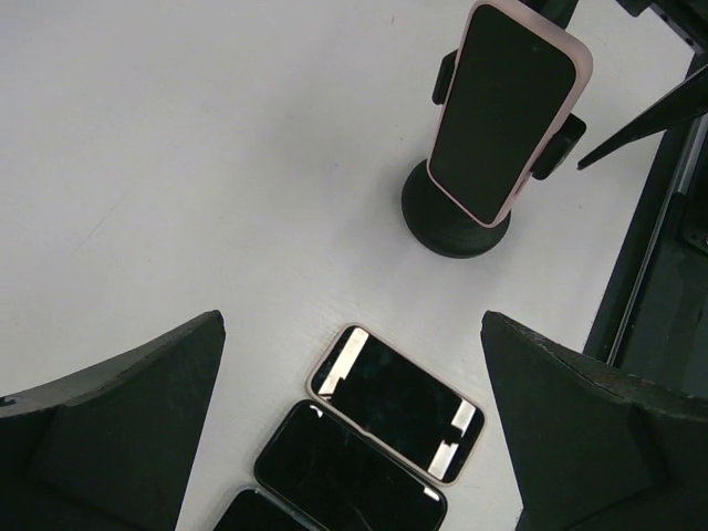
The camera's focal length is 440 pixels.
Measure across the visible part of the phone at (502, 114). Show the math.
Physical span ≈ 7.3 cm
Endpoints: (450, 82), (547, 142)
Span in pixels = √((547 - 450)² + (142 - 82)²) = 114 px
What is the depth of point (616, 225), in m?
0.469
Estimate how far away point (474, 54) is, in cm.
25.3
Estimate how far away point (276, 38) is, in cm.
47.0
